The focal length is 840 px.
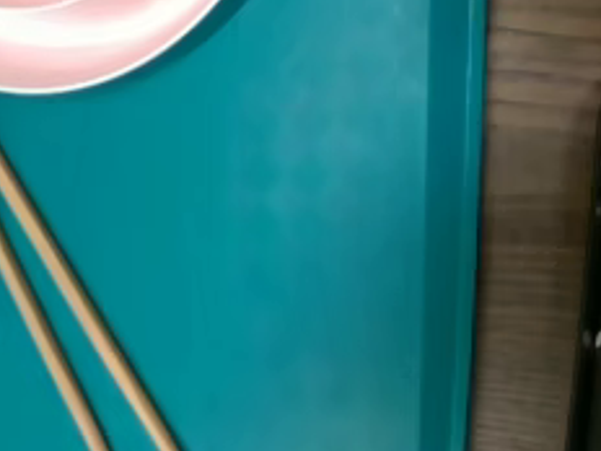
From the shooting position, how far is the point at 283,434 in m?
0.307

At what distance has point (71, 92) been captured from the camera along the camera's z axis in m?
0.301

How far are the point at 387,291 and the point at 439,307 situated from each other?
0.71 inches

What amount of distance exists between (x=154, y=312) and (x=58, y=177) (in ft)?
0.203

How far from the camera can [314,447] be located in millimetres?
304

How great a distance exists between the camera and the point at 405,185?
27.9 centimetres

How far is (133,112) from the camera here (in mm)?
297

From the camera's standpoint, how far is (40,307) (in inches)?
12.59

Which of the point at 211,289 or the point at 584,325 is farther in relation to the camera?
the point at 211,289

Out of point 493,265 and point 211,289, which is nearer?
point 493,265

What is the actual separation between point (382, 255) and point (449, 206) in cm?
3.0

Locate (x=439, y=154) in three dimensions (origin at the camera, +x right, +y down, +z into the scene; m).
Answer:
(0.043, -0.022, 0.272)

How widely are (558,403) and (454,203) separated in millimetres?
76

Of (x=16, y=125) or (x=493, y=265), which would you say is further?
(x=16, y=125)

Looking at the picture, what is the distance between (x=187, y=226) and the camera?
300mm

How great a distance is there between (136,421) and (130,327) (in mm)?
38

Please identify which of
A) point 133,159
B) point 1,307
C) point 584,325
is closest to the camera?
point 584,325

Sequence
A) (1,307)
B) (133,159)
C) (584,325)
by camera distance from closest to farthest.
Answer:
(584,325), (133,159), (1,307)

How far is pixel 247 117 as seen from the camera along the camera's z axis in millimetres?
288

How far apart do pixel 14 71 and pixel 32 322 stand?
9.7cm

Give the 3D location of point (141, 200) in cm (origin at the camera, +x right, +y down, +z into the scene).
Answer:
(-5.8, -0.9, 30.3)

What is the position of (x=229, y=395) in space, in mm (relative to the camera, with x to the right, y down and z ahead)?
(-27, 63, 309)

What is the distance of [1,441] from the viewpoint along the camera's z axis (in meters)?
0.339
